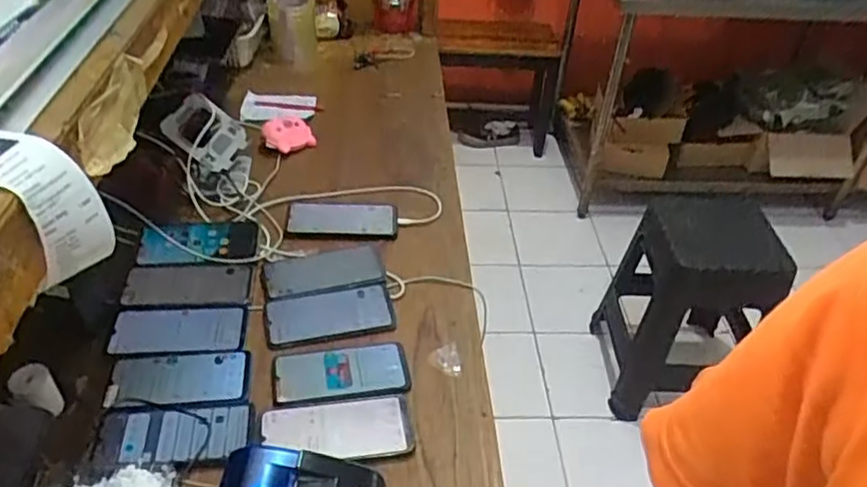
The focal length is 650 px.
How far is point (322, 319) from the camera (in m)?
0.868
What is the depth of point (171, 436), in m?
0.713
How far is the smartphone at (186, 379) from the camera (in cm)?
77.5
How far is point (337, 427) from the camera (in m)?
0.734
